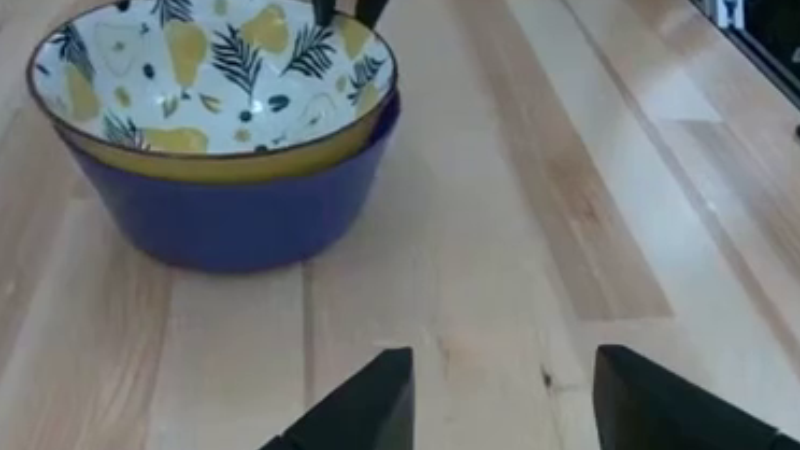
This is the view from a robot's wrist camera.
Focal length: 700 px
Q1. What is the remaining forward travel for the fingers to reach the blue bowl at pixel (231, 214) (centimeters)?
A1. Close to 11.2 cm.

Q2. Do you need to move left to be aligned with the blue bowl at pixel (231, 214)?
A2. Yes.

